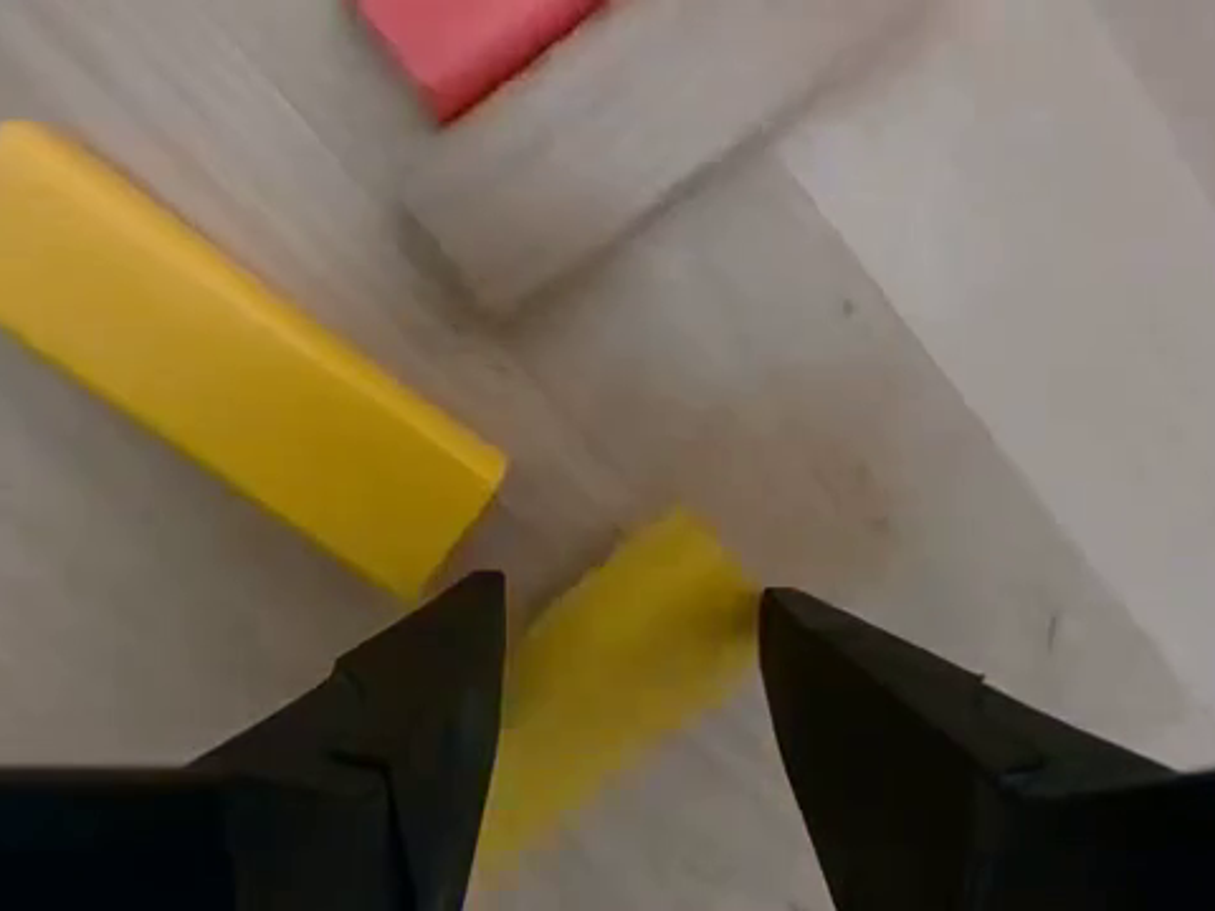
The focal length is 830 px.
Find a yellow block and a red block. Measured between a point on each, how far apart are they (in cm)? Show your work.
Yellow block: pixel (56, 249), depth: about 10.7 cm
Red block: pixel (467, 41), depth: about 10.5 cm
Offset across the image: about 6.0 cm
Depth offset = 10.7 - 10.5 = 0.2 cm
Distance = sqrt(offset across the image^2 + depth offset^2) = sqrt(6.0^2 + 0.2^2) = 6.0 cm
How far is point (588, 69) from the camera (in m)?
0.11
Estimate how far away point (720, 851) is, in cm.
14.1
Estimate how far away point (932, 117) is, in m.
0.12
